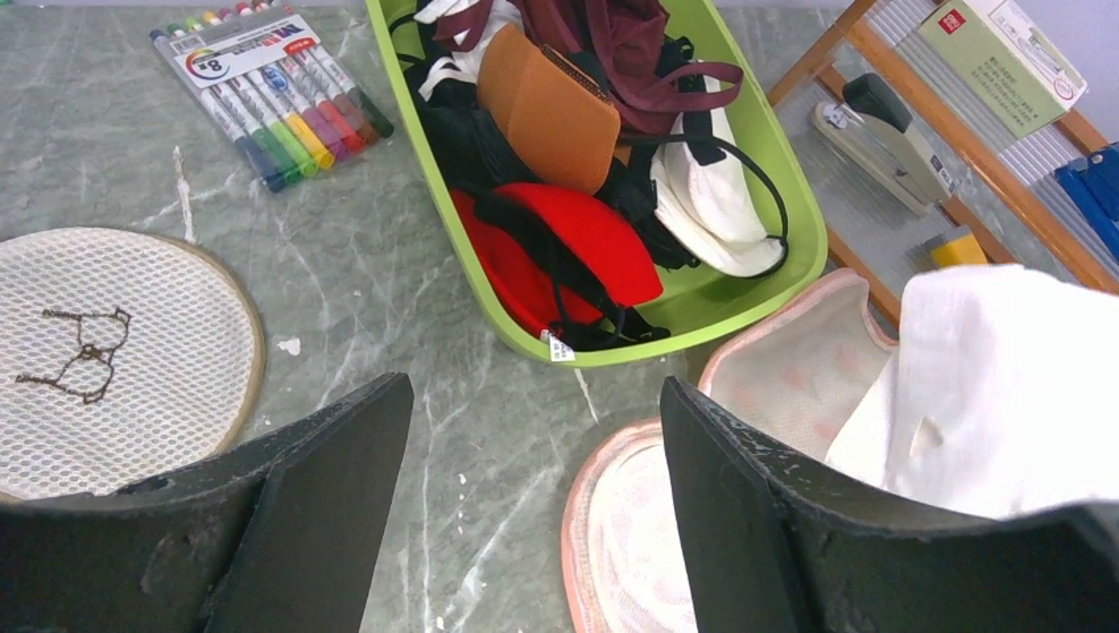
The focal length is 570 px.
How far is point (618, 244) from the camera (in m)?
0.343
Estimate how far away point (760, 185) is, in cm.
45.2
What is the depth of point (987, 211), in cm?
63.3
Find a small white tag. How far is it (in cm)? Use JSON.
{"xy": [561, 352], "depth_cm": 32.0}
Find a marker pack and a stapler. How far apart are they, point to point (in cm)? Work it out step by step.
Marker pack: pixel (277, 92), depth ≈ 39.7 cm
Stapler: pixel (868, 125), depth ≈ 52.7 cm
Gap in the image plane ≈ 48.8 cm
Depth gap = 52.7 - 39.7 = 13.0 cm
Total distance = √(gap in the image plane² + depth gap²) = √(48.8² + 13.0²) = 50.5 cm
